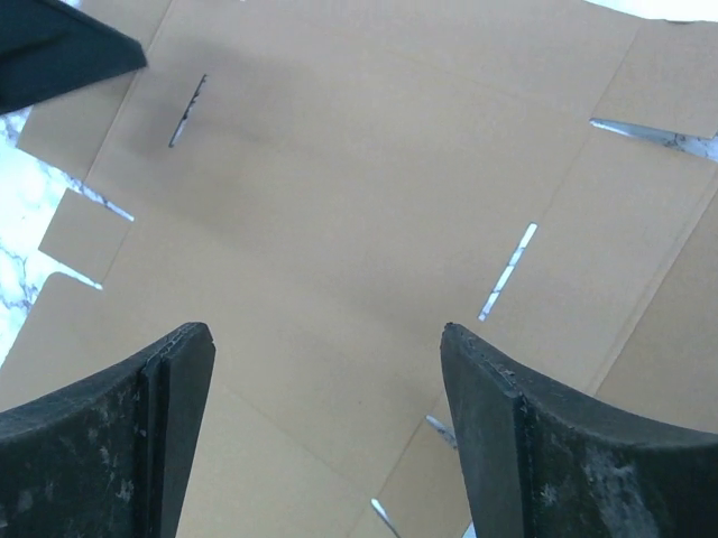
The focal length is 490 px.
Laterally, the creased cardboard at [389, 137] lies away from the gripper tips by 3.5 cm to the right.
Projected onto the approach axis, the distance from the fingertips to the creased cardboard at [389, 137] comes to 17.6 cm.
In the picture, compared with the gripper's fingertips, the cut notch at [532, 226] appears higher.
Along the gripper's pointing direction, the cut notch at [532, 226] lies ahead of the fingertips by 10.7 cm.
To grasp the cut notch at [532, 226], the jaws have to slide right.
